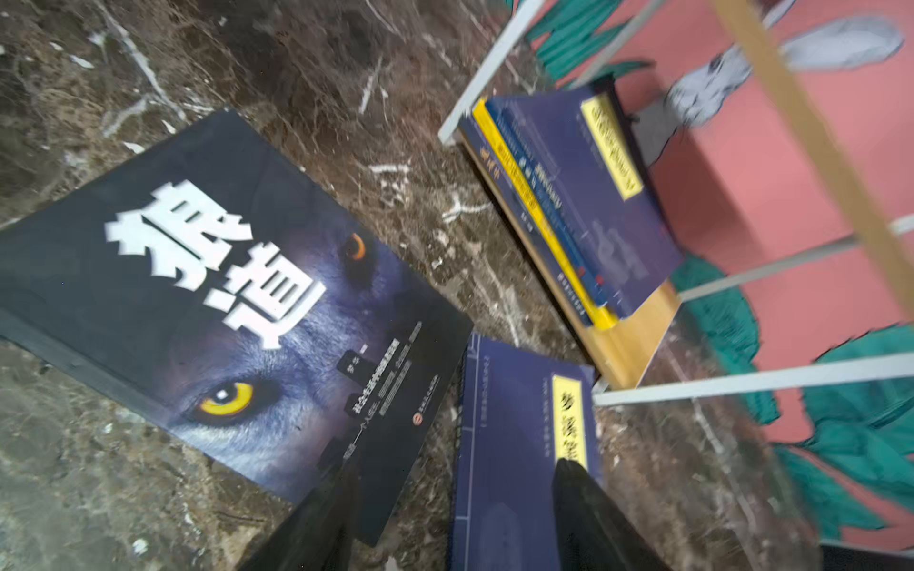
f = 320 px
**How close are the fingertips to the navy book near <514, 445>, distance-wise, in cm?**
approx. 16.1 cm

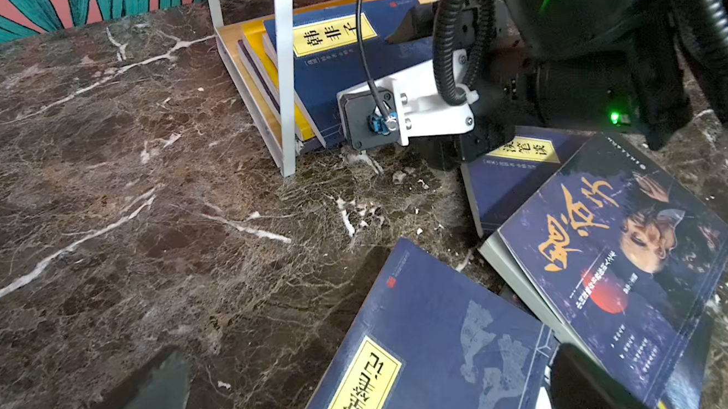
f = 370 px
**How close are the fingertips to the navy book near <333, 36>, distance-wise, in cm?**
approx. 31.6 cm

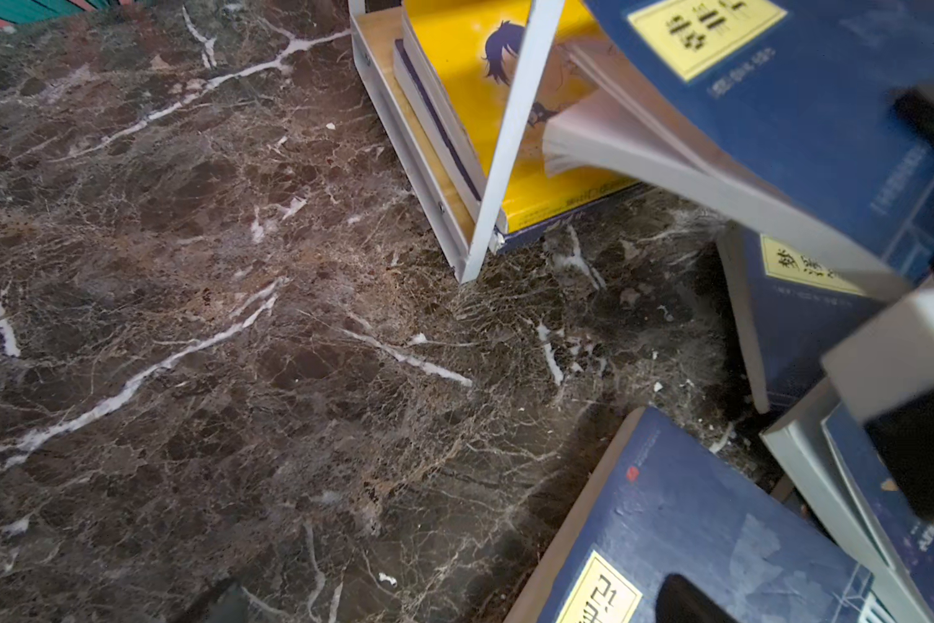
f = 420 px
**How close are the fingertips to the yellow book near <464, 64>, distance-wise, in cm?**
approx. 25.6 cm

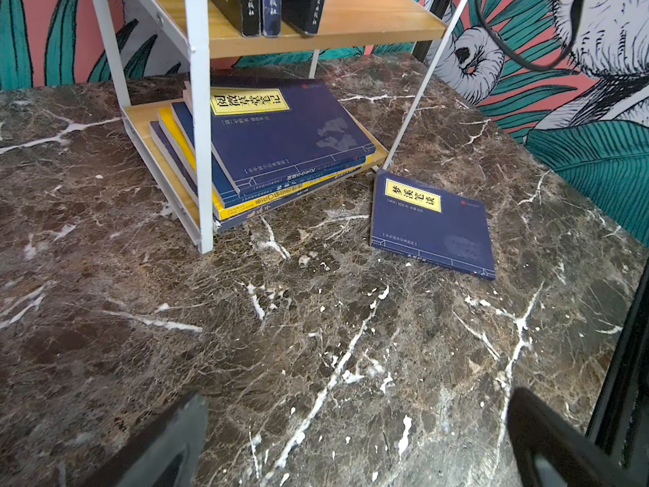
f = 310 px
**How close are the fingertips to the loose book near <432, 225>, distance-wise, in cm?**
approx. 37.8 cm

